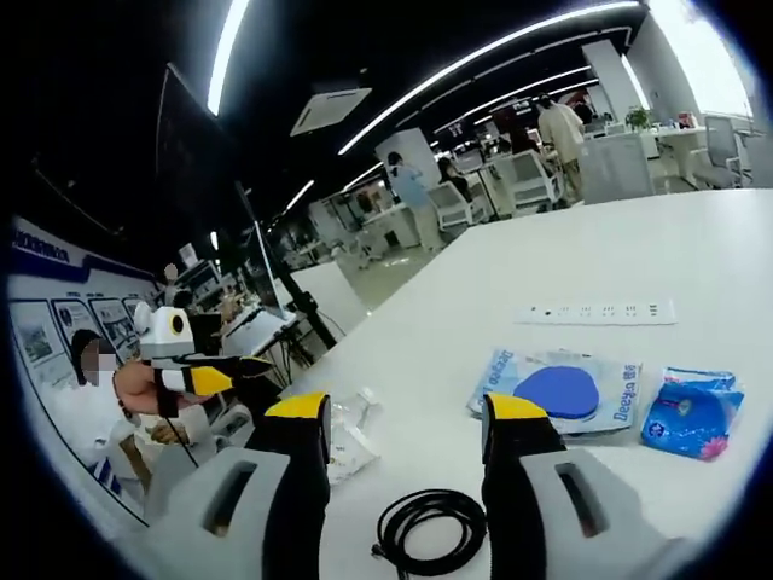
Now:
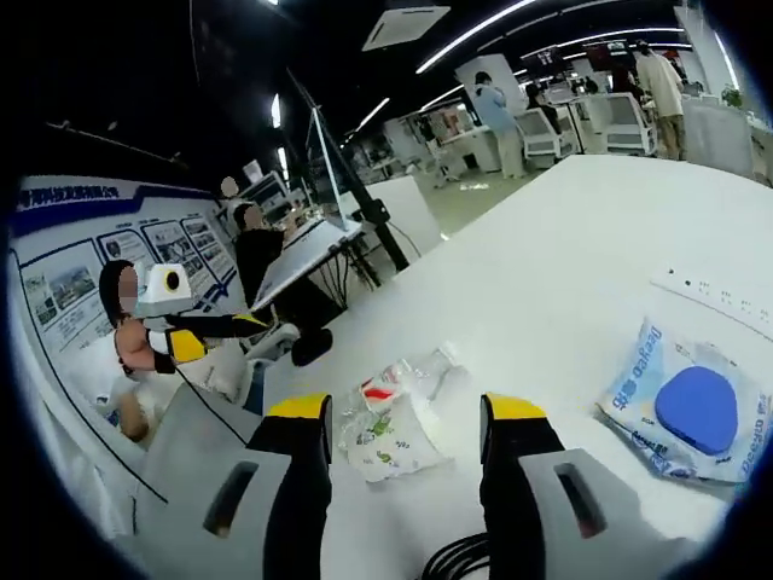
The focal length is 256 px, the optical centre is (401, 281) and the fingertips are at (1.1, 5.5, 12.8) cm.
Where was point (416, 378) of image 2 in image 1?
[344, 413]
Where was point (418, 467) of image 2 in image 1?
[357, 464]
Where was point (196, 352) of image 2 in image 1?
[218, 385]
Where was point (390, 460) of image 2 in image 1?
[335, 462]
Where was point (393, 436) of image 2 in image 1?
[335, 444]
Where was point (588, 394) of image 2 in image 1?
[463, 402]
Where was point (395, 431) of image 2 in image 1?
[334, 442]
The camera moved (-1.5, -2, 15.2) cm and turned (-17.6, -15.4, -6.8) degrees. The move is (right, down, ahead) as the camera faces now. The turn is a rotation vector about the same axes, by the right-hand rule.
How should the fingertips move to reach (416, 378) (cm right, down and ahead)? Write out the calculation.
In image 1: (344, 413)
Lens distortion: too large to triangulate
Depth by eye ≈ 24.6 cm
Right of the camera ≈ 1.5 cm
Down from the camera ≈ 10.0 cm
From the fingertips = (right, down, depth) - fingertips = (1.5, 10.0, 24.6) - (1.1, 5.5, 12.8) = (0.4, 4.5, 11.8) cm
Between the fingers? no
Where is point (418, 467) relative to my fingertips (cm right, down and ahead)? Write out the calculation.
In image 1: (357, 464)
Lens distortion: too large to triangulate
Depth by eye ≈ 17.4 cm
Right of the camera ≈ 1.5 cm
Down from the camera ≈ 15.8 cm
From the fingertips = (right, down, depth) - fingertips = (1.5, 15.8, 17.4) - (1.1, 5.5, 12.8) = (0.4, 10.3, 4.6) cm
Between the fingers? no
